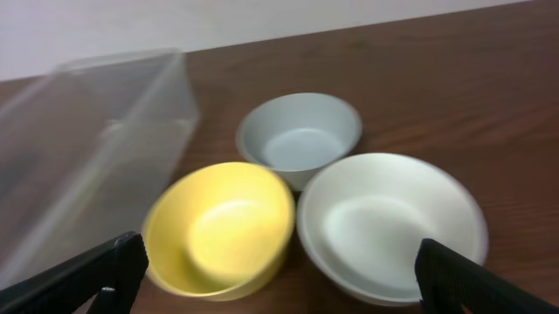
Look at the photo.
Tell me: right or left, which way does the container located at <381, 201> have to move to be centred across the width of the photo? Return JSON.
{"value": "left"}
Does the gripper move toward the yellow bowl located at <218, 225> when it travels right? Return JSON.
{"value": false}
